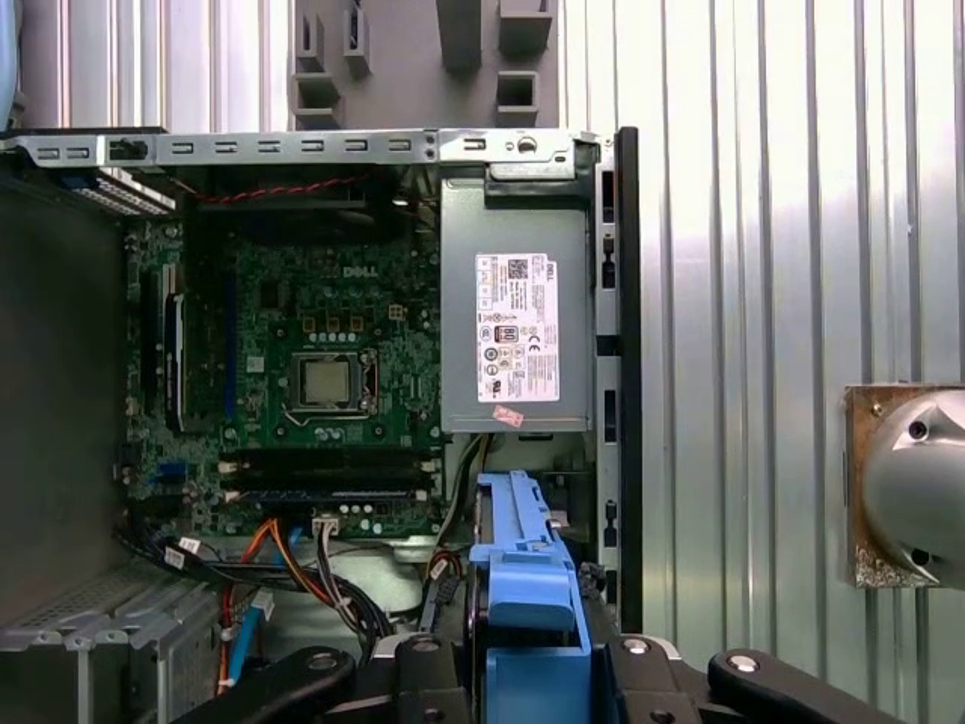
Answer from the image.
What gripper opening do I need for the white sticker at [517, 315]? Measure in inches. 1.6
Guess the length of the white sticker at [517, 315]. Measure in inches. 3.0
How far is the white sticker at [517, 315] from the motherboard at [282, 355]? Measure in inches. 8.7
